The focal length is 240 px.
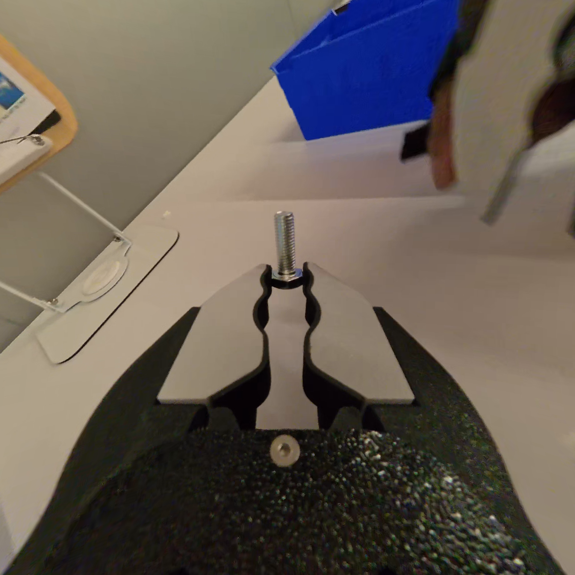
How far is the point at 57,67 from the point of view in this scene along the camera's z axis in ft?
1.190

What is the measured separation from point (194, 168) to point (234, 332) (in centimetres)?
53.2

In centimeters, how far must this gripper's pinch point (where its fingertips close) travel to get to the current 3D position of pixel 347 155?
24.2

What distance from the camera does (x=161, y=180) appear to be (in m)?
0.513

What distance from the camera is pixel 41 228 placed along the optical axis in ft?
1.236

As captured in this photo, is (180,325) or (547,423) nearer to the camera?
(180,325)

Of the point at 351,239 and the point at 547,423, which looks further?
the point at 351,239

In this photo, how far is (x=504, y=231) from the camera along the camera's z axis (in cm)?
17.0

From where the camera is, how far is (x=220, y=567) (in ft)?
0.120

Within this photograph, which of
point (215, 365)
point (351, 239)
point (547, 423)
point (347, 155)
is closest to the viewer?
point (215, 365)

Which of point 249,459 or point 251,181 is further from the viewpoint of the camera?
point 251,181

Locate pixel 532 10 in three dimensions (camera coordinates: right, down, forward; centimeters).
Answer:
(7.6, -8.6, 7.5)

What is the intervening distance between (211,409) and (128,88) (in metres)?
0.608

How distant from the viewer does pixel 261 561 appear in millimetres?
37

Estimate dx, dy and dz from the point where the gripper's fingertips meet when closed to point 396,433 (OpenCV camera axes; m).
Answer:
(0.026, 0.044, -0.087)

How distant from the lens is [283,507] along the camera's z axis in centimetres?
4.3

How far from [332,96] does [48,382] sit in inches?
18.88

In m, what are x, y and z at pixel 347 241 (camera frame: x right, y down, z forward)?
(0.055, -0.042, 0.222)

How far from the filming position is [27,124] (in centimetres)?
28.8

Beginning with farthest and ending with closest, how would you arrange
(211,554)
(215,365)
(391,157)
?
(391,157), (215,365), (211,554)

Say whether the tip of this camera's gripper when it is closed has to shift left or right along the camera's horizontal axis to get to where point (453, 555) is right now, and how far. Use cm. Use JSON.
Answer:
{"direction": "right", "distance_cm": 2.6}

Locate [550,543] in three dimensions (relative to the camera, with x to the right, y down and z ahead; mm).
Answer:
(100, 97, 92)

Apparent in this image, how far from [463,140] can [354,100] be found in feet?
0.927

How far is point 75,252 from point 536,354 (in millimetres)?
579

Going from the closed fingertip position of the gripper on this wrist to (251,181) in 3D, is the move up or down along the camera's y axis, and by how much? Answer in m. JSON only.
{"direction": "up", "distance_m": 0.155}

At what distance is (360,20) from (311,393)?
54.6 centimetres

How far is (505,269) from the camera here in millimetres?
155
